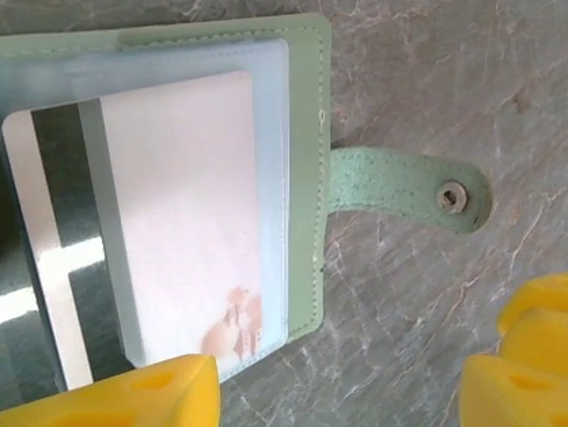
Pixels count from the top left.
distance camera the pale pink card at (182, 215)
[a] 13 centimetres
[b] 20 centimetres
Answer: a
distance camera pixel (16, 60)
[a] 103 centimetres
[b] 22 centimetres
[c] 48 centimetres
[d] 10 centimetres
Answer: d
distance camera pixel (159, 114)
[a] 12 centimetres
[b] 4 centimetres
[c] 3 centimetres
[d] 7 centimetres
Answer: a
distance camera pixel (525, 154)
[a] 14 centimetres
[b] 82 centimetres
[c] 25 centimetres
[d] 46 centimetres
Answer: c
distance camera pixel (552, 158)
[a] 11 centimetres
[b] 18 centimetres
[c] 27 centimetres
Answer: c
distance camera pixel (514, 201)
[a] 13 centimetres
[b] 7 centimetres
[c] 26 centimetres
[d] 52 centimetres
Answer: c
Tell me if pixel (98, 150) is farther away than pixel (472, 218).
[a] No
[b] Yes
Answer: a
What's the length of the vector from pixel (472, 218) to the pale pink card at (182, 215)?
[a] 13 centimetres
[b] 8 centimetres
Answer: b
